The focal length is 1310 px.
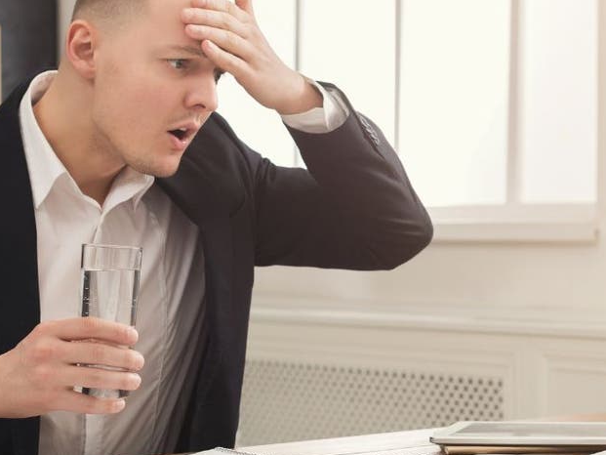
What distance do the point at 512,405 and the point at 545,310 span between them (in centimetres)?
25

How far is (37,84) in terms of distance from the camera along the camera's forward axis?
2.11 m

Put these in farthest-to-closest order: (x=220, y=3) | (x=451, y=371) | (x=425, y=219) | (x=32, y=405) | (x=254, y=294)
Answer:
(x=254, y=294)
(x=451, y=371)
(x=425, y=219)
(x=220, y=3)
(x=32, y=405)

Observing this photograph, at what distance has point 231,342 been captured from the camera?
204 centimetres

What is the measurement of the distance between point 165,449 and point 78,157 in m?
0.47

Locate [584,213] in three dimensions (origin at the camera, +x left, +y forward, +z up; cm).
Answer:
(-74, 347, 4)

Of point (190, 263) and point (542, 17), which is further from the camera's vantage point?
point (542, 17)

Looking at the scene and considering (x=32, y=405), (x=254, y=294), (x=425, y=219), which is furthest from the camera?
(x=254, y=294)

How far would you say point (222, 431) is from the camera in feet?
6.63

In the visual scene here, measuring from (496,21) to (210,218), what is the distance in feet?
6.08

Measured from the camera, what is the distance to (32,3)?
15.5ft

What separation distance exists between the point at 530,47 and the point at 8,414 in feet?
7.98

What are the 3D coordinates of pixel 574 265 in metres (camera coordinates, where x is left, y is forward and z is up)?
(-0.67, 3.29, -0.09)

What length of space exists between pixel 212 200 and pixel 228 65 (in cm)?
31

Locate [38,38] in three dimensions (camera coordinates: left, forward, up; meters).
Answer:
(0.96, 4.74, 0.69)

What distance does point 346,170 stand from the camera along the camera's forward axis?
7.01 feet

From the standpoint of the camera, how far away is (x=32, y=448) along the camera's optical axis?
1789mm

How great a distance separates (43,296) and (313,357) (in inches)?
78.1

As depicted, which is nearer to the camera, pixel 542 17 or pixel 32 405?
pixel 32 405

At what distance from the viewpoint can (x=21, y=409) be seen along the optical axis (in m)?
1.46

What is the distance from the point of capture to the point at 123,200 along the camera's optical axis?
79.0 inches

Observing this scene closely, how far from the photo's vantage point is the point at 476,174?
378 cm

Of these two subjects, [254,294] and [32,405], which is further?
[254,294]
